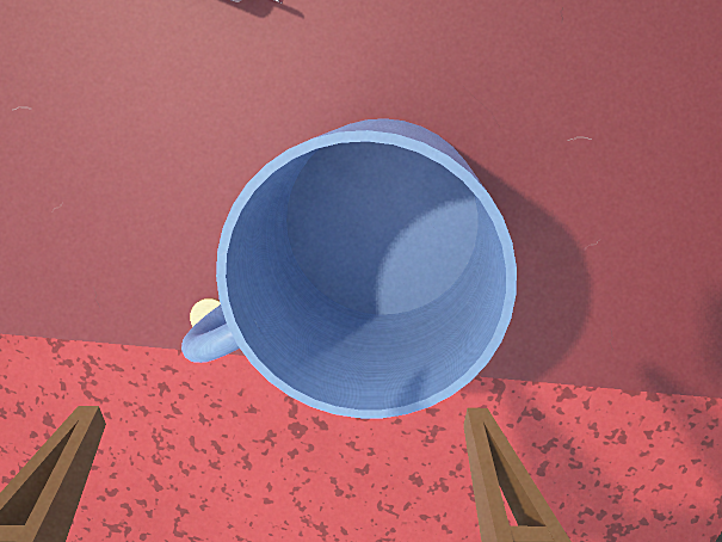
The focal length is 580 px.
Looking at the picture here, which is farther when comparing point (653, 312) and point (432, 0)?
point (653, 312)

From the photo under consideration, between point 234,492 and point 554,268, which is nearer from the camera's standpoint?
point 554,268

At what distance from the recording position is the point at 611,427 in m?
0.28

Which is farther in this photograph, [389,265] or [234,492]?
[234,492]

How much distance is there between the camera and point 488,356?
177 mm

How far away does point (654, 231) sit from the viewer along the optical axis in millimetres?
250

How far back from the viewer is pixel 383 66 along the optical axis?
0.24 meters

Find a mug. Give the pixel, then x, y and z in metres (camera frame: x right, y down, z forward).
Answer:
(363, 272), at (0.001, 0.001, 0.263)

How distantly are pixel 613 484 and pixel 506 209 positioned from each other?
5.87 inches

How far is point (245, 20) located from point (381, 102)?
0.07 meters

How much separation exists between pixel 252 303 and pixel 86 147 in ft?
0.42

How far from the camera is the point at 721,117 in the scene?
0.23 meters

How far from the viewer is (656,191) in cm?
24.5

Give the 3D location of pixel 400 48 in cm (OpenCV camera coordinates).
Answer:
(1.6, -9.1, 23.9)

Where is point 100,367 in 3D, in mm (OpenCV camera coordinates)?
(-133, 49, 297)

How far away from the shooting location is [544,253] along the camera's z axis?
0.26m

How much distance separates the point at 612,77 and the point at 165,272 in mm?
214

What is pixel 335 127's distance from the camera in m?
0.25
